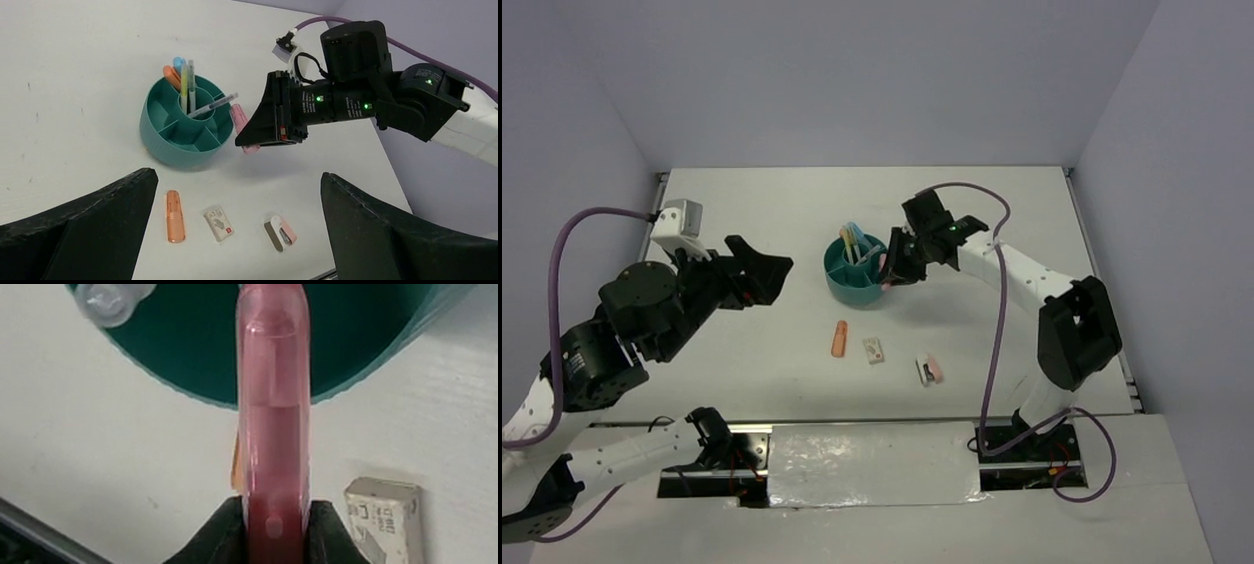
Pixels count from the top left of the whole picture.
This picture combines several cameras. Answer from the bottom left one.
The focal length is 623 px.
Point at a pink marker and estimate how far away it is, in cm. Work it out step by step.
Position in the image: (274, 424)
Opposite edges: (236, 468), (309, 468)
Size in the image = 309 - 236 = 73 px
Actual size: about 1.3 cm
Distance from the camera = focal length * actual size / size in the image = 623 * 1.3 / 73 = 11.1 cm
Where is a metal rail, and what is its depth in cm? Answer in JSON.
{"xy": [62, 545], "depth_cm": 49.9}
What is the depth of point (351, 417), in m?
0.283
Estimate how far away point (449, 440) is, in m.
0.259
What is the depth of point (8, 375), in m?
0.436
